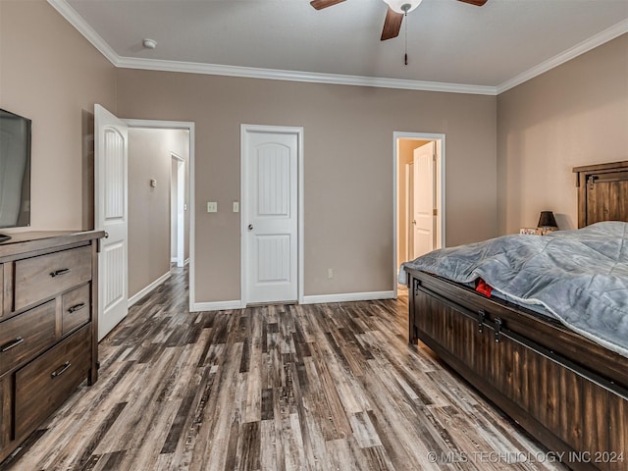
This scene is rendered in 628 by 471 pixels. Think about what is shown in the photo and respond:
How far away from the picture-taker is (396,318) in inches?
128

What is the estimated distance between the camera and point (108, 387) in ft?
6.43

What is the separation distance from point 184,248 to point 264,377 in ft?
16.7

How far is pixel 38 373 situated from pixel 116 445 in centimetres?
50

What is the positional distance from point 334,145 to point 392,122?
82 centimetres

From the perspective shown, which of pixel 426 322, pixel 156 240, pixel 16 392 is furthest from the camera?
pixel 156 240

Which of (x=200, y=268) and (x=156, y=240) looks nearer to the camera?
(x=200, y=268)

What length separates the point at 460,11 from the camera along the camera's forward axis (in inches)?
98.4

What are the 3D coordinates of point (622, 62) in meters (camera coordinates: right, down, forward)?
(2.73, -1.53, 2.73)

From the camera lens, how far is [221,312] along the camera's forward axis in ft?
11.3

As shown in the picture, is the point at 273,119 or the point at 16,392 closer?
the point at 16,392

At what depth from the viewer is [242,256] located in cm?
358

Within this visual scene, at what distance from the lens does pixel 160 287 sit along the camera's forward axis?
14.8 ft

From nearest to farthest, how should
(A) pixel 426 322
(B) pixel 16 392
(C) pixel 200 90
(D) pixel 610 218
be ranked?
1. (B) pixel 16 392
2. (A) pixel 426 322
3. (D) pixel 610 218
4. (C) pixel 200 90

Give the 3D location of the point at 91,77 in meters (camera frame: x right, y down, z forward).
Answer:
(-2.02, -1.44, 2.81)

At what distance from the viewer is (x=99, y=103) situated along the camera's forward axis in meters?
2.97

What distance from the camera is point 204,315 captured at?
11.0ft

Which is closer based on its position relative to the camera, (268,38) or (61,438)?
(61,438)

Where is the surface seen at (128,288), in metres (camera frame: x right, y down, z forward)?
(-2.10, 0.60, 3.48)

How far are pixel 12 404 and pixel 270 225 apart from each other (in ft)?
8.72

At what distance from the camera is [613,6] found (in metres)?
2.45

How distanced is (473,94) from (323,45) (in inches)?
90.3

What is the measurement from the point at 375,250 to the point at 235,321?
1880mm
